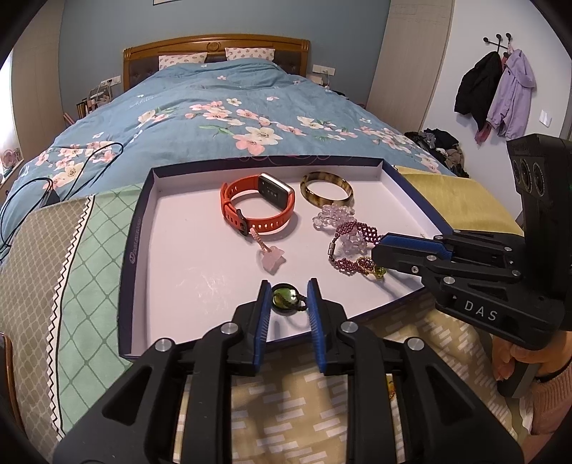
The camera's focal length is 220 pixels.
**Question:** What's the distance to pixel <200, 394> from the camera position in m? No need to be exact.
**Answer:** 0.04 m

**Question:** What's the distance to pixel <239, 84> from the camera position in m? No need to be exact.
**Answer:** 1.18 m

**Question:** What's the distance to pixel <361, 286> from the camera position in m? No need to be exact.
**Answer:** 0.17 m

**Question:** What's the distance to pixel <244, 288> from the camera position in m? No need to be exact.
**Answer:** 0.15 m

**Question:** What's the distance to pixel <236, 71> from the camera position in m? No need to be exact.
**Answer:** 1.34 m

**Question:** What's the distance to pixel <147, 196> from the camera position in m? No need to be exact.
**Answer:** 0.18 m

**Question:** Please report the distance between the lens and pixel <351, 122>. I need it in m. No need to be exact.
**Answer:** 0.83 m

